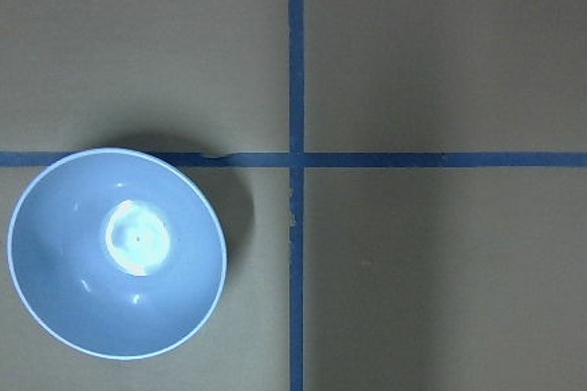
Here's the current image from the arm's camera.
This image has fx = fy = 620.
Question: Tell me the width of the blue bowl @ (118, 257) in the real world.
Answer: About 135 millimetres

